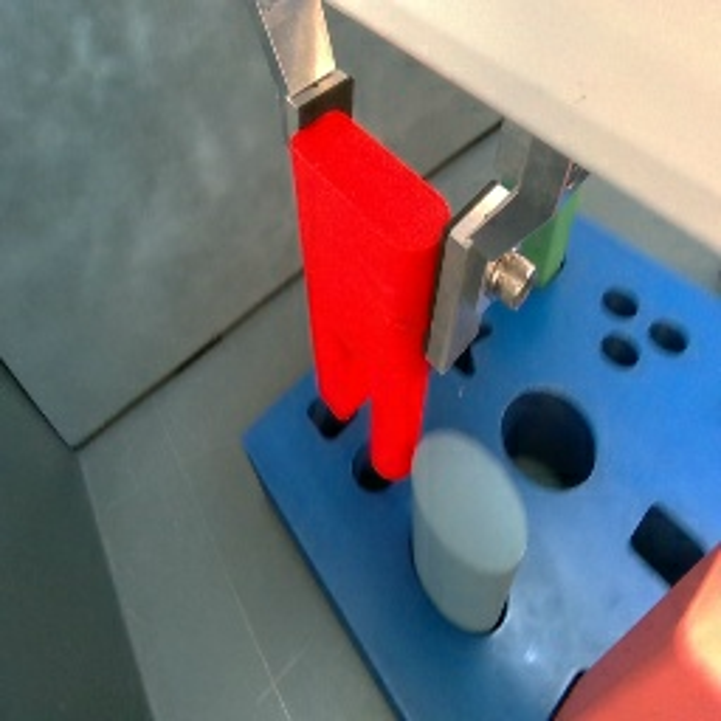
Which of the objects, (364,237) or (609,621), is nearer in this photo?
(364,237)

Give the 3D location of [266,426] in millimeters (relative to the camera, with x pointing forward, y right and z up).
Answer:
(231, -45, -25)

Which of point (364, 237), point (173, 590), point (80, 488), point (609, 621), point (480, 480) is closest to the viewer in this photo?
point (364, 237)

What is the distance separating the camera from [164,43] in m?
0.31

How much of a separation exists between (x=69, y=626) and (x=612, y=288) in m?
0.31

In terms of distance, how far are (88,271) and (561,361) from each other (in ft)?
0.98

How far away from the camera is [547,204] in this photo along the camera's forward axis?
0.10 metres

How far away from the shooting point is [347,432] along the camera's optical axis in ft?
0.73

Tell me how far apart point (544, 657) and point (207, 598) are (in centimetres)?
17.1

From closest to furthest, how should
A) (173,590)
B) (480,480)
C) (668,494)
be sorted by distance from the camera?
(480,480), (668,494), (173,590)

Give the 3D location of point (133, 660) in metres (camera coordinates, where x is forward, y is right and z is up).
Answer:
(0.228, -0.114, -0.117)

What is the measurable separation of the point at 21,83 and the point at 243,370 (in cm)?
19.6

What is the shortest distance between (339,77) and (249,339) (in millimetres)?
213

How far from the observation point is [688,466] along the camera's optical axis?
19.4 cm

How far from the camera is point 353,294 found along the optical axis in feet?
0.43

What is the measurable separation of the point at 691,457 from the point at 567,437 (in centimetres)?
5.2

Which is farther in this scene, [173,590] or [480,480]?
[173,590]

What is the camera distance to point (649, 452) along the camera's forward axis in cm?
19.9

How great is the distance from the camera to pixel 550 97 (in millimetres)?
63

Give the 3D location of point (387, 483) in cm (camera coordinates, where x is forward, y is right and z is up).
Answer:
(24.2, 1.9, -4.9)

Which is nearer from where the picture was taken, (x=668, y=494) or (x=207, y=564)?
(x=668, y=494)

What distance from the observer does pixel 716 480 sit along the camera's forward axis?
0.19 m

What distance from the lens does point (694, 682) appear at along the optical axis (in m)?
0.08
